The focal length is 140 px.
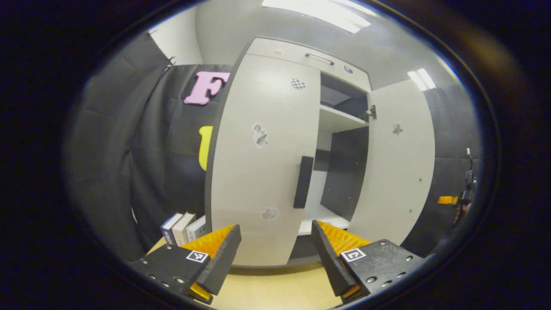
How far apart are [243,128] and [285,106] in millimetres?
114

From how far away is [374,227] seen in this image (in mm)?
298

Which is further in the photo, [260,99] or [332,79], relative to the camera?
[332,79]

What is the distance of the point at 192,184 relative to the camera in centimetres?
68.9

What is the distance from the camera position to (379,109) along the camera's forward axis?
350mm

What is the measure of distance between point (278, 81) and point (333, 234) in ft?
1.146

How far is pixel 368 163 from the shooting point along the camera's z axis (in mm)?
415

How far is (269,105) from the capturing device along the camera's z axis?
286 millimetres

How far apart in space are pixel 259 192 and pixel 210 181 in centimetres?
10.5

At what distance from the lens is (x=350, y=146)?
538mm

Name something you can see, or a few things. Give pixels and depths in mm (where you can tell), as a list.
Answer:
- black vertical handle [303, 181]: 290 mm
- pale wooden tabletop [275, 288]
- white double-door shoe cabinet [267, 142]: 286 mm

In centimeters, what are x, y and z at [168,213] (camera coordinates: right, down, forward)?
(-69.3, 42.7, 62.3)

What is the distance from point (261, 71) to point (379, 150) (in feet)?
1.452

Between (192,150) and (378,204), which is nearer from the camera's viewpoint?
(378,204)

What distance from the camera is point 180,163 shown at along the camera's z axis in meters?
0.667

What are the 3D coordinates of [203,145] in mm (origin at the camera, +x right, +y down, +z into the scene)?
(-401, -67, 701)

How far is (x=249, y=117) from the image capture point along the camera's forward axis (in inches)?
10.75

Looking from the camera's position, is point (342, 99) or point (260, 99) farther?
point (342, 99)
